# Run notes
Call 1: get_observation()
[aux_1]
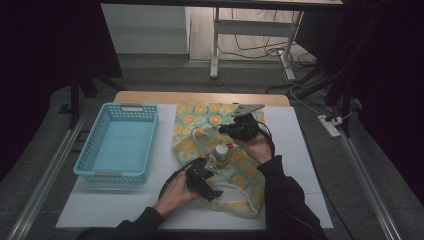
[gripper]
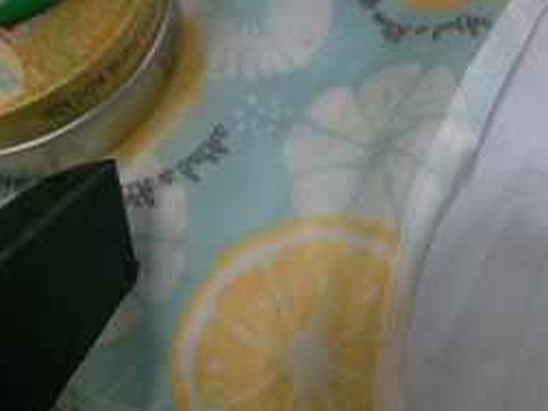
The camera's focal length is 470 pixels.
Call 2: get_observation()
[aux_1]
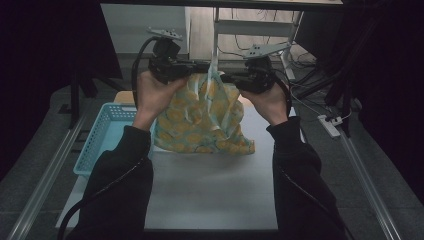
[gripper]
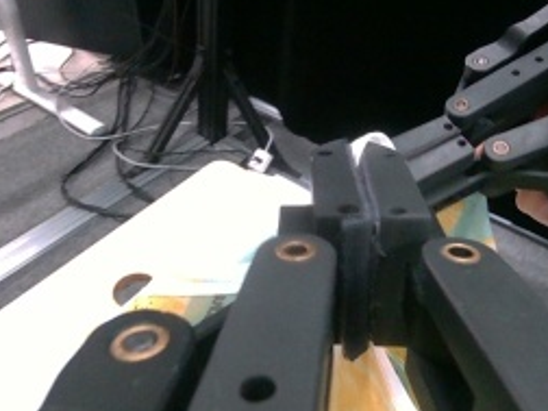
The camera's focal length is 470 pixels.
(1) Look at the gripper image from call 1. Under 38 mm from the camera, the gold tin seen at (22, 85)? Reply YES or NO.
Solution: NO
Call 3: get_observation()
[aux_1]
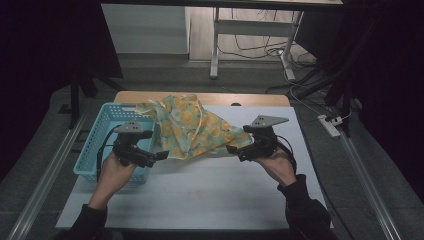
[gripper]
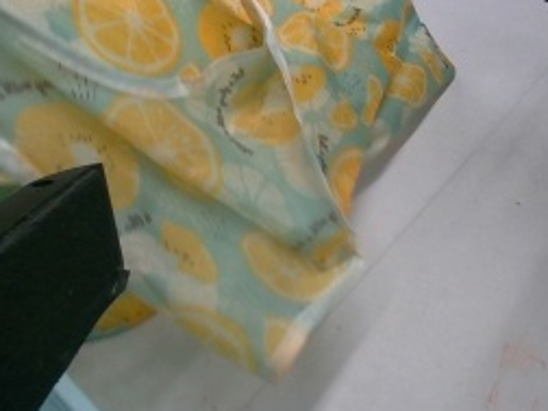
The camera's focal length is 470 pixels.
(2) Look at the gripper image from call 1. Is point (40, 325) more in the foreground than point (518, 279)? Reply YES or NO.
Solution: YES
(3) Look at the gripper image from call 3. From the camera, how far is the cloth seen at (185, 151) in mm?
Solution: ~209 mm
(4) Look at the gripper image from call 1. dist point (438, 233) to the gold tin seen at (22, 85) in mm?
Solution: ~81 mm
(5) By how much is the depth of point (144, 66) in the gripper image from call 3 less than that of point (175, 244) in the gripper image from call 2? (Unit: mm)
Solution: 375 mm
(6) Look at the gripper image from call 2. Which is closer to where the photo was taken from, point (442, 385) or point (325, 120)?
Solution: point (442, 385)
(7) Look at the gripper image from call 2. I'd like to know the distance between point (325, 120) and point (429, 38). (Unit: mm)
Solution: ~454 mm
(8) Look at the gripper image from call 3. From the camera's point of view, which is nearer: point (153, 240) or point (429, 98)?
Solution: point (153, 240)
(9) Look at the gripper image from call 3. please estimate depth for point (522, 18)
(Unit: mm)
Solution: ~471 mm
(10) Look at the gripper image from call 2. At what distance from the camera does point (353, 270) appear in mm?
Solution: ~90 mm
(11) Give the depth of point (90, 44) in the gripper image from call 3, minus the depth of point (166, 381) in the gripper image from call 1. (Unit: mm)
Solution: 112 mm
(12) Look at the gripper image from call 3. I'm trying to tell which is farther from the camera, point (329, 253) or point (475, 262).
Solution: point (475, 262)
